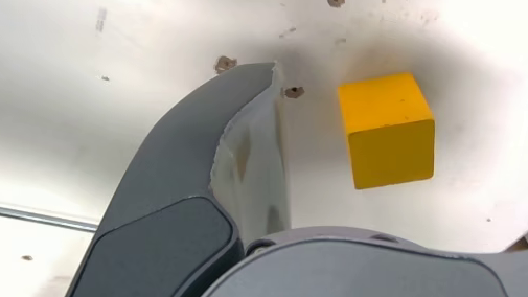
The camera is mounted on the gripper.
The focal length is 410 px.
**How far should the jaws open to grab the yellow cube (cm)?**
Roughly 4.0 cm

